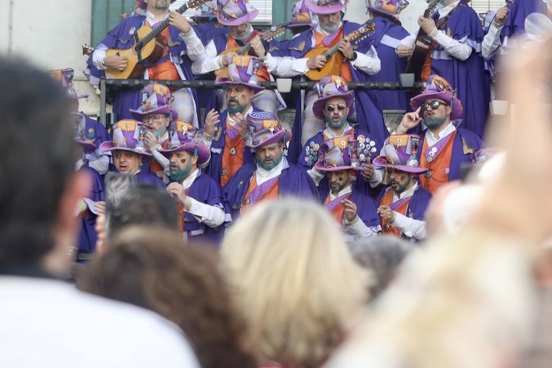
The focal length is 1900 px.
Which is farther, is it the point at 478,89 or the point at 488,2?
the point at 488,2

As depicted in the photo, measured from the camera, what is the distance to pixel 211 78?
18927mm

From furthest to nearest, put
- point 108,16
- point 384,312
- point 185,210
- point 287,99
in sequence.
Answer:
1. point 108,16
2. point 287,99
3. point 185,210
4. point 384,312

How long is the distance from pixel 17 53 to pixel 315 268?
56.6 inches

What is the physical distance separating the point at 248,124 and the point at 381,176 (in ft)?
4.25

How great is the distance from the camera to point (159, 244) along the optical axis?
4.09 metres

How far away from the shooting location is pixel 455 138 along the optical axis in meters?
16.9

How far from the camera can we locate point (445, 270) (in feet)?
4.93

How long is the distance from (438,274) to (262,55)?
16.9 metres

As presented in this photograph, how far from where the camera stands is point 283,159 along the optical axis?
17.2 m

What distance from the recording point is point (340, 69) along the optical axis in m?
18.2

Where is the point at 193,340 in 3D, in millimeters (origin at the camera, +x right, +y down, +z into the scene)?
(-166, 314, 3812)

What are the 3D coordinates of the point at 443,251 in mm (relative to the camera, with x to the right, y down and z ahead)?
(135, 54, 1525)

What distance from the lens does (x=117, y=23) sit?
74.8ft

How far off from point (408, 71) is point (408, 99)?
276mm

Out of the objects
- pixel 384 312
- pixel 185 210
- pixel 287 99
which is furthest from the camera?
pixel 287 99

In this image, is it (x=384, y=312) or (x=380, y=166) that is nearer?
(x=384, y=312)

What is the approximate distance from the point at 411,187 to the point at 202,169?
7.28ft

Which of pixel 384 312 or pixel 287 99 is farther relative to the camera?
pixel 287 99

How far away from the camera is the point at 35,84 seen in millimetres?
2637

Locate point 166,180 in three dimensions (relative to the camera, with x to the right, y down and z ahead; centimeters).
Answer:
(-98, -3, 1690)

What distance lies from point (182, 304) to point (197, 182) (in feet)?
42.4

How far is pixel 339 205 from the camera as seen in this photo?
16.5 meters
